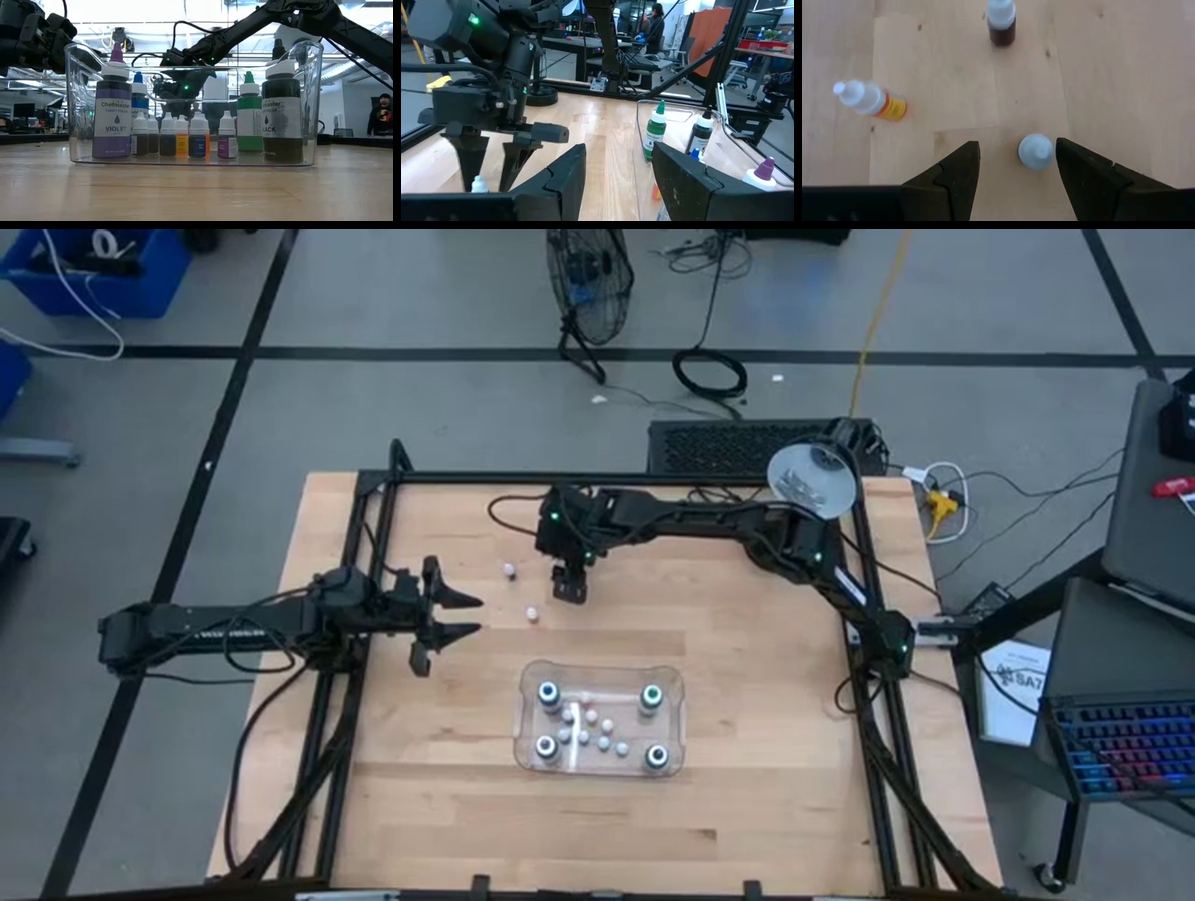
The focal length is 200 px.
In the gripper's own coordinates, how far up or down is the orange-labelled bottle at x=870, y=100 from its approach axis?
Up: 2.4 cm

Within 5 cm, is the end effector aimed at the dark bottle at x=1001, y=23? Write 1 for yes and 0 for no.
0

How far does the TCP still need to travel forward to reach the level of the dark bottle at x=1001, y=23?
3.2 cm

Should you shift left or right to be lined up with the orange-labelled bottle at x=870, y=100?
Left

